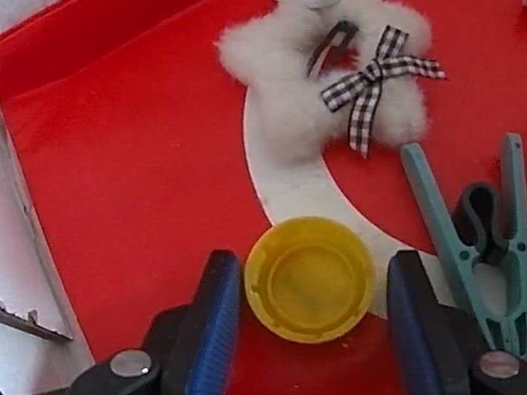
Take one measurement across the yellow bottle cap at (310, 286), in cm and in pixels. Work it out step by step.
Real span ≈ 3.0 cm
Edges: (310, 217), (310, 343)
Span in pixels = 343 - 217 = 126 px
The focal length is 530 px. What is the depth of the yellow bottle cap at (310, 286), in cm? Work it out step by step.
Distance from the camera = focal length · real span / span in pixels = 530 · 3.0 / 126 = 12.6 cm
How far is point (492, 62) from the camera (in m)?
0.160
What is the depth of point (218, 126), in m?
0.152
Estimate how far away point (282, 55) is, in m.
0.146
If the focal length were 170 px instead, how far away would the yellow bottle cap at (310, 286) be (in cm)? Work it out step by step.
Distance from the camera = focal length · real span / span in pixels = 170 · 3.0 / 126 = 4.0 cm
